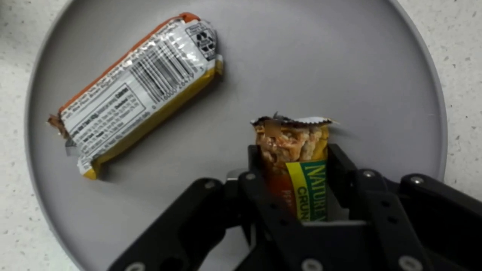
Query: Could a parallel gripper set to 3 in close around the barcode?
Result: yep
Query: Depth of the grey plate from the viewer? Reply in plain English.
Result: Its depth is about 6.8 in.
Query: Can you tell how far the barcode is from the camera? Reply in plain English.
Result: 6.2 in or so.
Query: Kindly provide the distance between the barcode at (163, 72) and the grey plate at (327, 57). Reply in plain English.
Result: roughly 4.0 in
